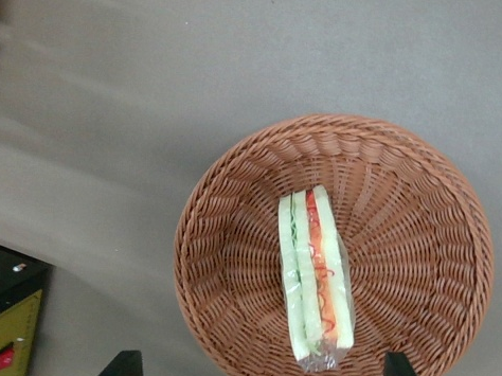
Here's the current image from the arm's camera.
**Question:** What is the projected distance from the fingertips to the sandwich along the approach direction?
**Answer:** That'd be 171 mm.

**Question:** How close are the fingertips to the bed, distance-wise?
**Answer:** I can't find the bed in this picture.

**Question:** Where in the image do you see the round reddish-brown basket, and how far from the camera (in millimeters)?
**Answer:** (422,232), 403 mm

